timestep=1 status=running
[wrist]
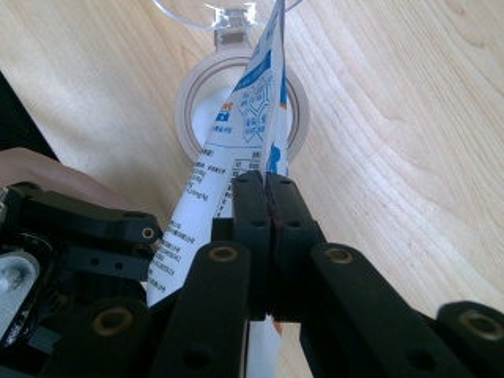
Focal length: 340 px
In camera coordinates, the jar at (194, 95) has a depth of 20.0 centimetres.
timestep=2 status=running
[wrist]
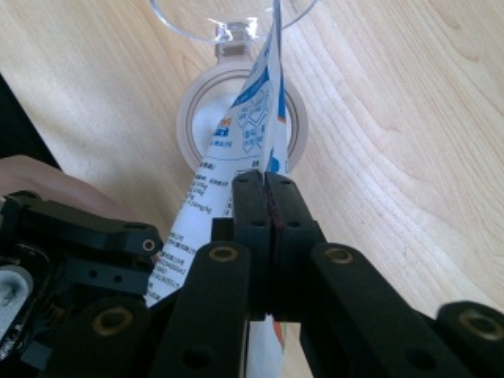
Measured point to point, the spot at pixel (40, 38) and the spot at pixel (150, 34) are 9.4 centimetres apart.
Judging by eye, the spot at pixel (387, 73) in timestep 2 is 31.0 centimetres from the camera.
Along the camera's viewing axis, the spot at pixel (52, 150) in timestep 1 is 28.0 centimetres out.
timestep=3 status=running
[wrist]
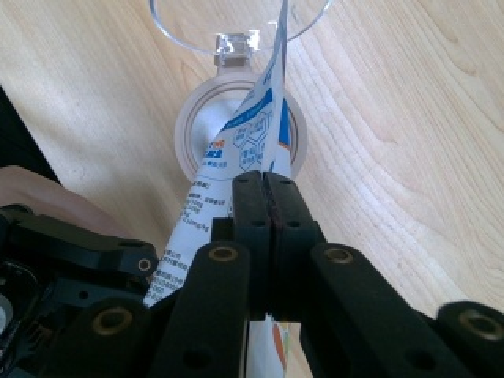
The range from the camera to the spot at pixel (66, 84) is 27.7 centimetres.
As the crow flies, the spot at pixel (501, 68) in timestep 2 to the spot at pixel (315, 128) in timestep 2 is 17.9 centimetres.
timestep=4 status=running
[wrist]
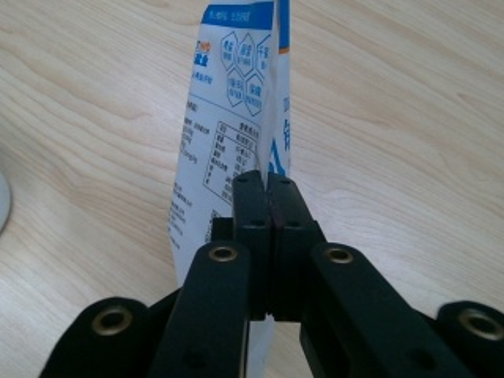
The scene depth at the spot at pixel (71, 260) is 21.8 centimetres.
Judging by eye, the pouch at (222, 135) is 14.6 centimetres from the camera.
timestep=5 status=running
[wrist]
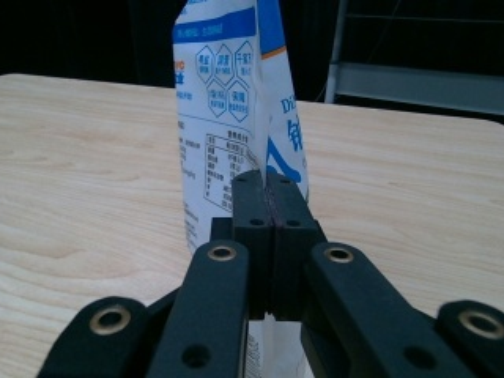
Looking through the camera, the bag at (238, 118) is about 12.5 centimetres away.
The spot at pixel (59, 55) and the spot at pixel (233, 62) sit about 135.7 centimetres from each other.
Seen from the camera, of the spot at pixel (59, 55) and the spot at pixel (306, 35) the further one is the spot at pixel (306, 35).
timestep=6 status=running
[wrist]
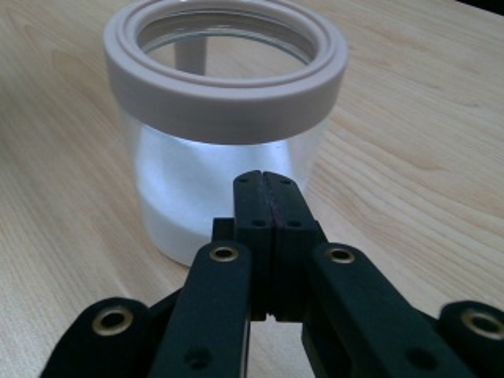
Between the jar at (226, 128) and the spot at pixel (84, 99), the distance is 18.6 centimetres.
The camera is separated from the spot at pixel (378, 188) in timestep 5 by 30.2 centimetres.
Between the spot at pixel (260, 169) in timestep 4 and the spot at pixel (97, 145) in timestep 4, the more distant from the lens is the spot at pixel (97, 145) in timestep 4.
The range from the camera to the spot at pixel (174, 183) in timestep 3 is 28.9 centimetres.
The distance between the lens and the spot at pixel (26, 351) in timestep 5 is 17.7 centimetres.
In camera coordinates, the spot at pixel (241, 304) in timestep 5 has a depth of 5.9 centimetres.
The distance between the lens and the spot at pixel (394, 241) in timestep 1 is 30.8 centimetres.
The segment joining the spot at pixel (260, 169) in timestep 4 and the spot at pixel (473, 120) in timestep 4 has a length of 25.0 centimetres.
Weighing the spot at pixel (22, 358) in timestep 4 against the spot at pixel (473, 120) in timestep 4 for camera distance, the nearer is the spot at pixel (22, 358) in timestep 4.
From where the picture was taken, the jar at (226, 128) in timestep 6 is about 9.3 centimetres away.
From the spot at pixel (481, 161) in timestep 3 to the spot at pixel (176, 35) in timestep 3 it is 29.4 centimetres.
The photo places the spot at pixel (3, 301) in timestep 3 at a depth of 10.2 centimetres.
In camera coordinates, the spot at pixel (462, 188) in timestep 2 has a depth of 31.8 centimetres.
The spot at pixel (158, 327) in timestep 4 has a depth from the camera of 6.2 centimetres.
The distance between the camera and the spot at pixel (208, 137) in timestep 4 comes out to 15.5 centimetres.
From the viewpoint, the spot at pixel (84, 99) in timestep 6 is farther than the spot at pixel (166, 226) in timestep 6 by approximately 9.5 centimetres.
